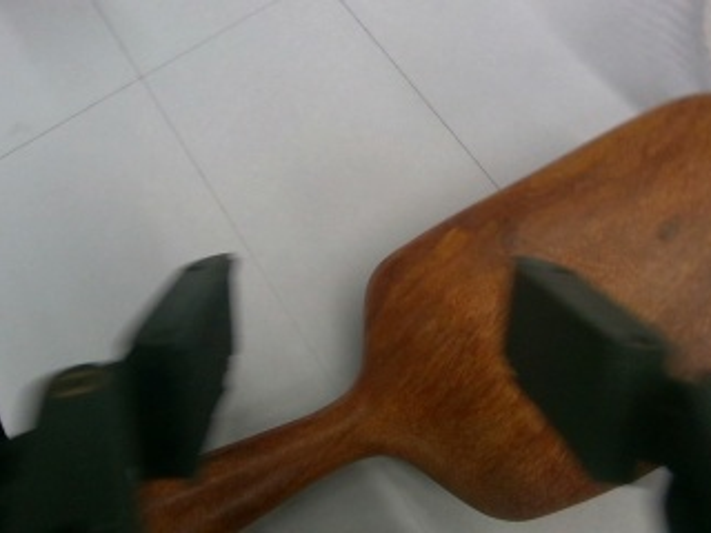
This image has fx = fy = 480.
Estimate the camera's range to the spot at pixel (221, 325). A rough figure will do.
3 inches
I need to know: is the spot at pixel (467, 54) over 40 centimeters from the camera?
No
